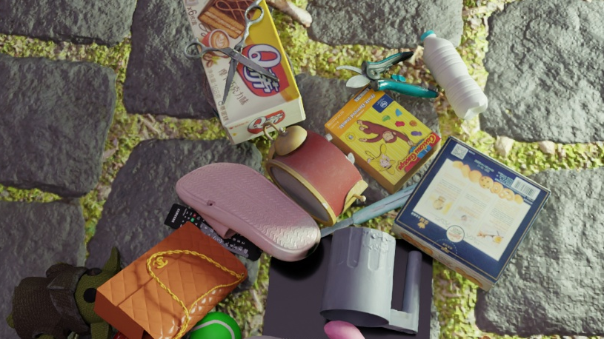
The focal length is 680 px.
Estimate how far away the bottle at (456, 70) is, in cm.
92.6
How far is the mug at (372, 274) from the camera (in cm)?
83.1
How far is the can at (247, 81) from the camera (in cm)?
97.4
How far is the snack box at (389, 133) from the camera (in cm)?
91.6
